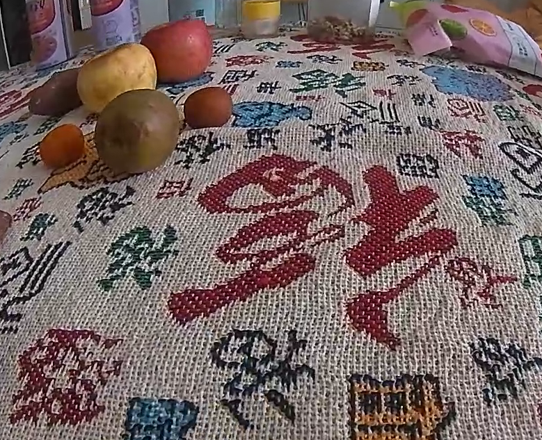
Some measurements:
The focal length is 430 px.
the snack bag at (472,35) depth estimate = 15.6 in
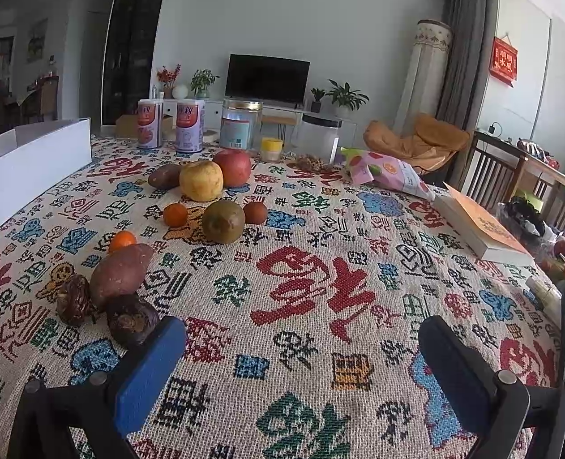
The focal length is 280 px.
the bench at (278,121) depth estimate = 100.7 in
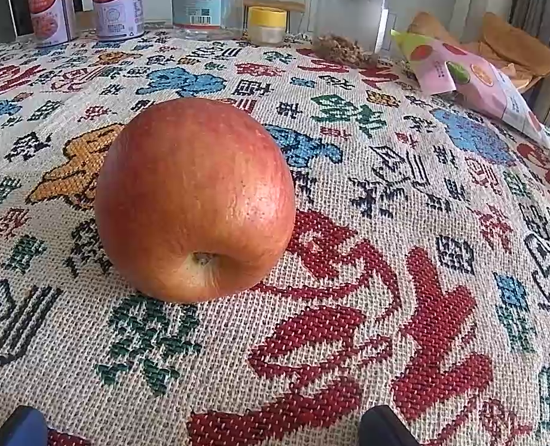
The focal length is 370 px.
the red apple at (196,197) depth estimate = 3.7 in
